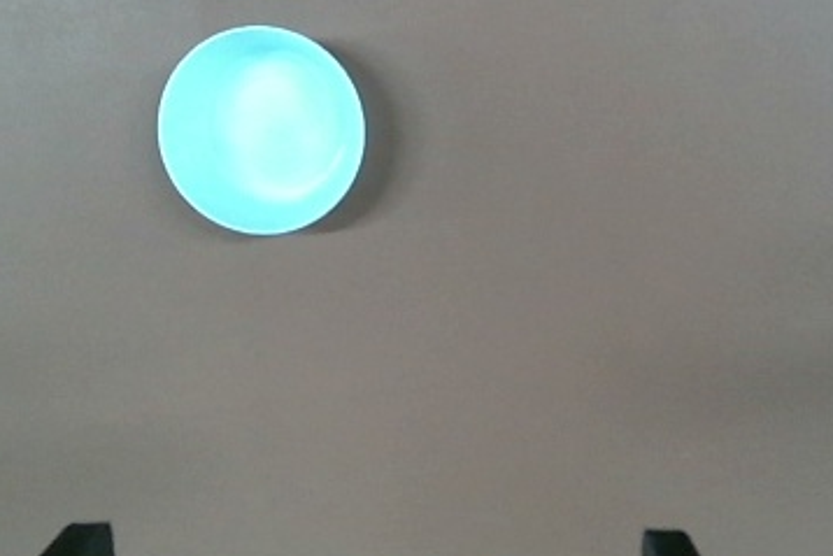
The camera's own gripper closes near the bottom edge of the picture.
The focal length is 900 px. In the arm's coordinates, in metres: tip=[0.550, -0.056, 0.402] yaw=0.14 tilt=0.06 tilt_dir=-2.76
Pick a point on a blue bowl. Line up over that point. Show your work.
Blue bowl: at (261, 124)
Going straight down, the gripper lands at: (458, 232)
Error right in the image ≈ -0.120 m
Error up in the image ≈ 0.069 m
Image right, in the arm's axes = (cos(yaw), sin(yaw)) = (cos(0.14), sin(0.14)) = (0.990, 0.140)
Image up, in the arm's axes = (-sin(yaw), cos(yaw)) = (-0.140, 0.990)
Move = error right * image right + error up * image up = -0.120 * (0.990, 0.140) + 0.069 * (-0.140, 0.990) = (-0.128, 0.052) m
New position = tip + move = (0.550, -0.056) + (-0.128, 0.052) = (0.422, -0.004) m
Distance to move = sqrt((-0.128)^2 + 0.052^2) = 0.138 m
Lined up already (within 0.02 m)? 0.138 >= 0.02, so no
